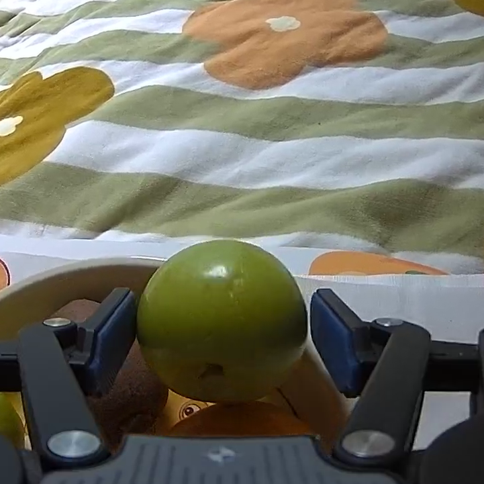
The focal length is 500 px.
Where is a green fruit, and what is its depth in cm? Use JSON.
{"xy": [222, 320], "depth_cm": 12.0}
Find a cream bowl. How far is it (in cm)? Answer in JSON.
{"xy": [71, 272], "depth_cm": 20.8}
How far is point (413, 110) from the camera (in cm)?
53.8
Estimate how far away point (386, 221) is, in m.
0.44
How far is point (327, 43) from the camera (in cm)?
64.1
